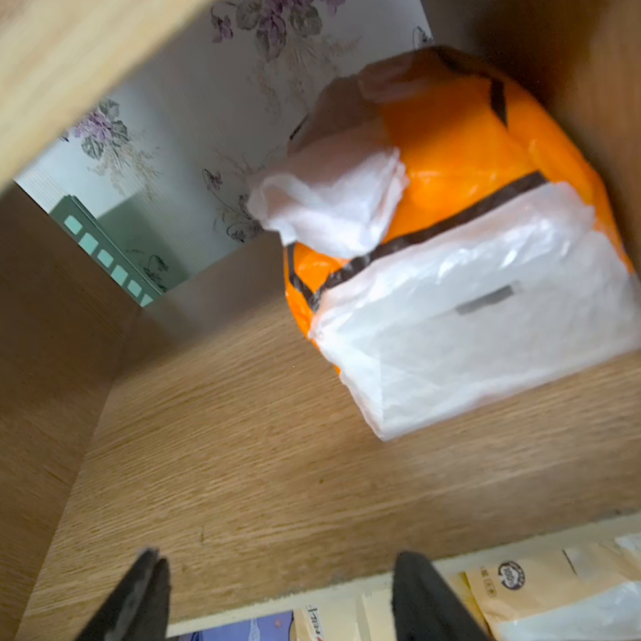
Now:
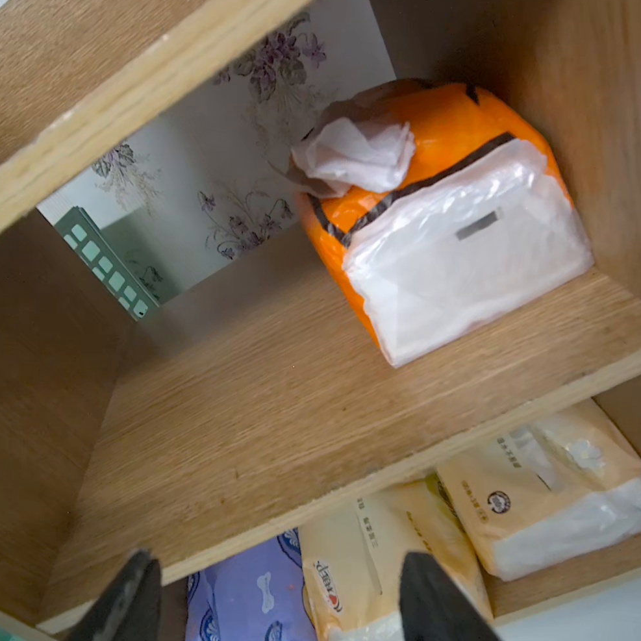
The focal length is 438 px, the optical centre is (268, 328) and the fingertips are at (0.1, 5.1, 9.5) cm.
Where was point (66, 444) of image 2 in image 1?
[51, 460]
